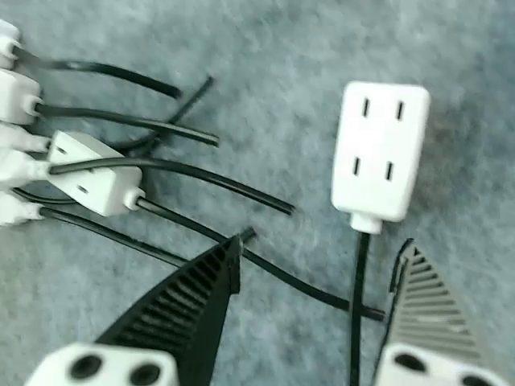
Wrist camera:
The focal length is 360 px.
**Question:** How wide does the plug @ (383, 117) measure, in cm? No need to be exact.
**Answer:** That'd be about 3 centimeters.

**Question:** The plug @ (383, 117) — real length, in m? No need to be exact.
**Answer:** 0.06 meters, roughly.

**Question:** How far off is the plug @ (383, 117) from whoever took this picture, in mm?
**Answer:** About 133 millimeters.

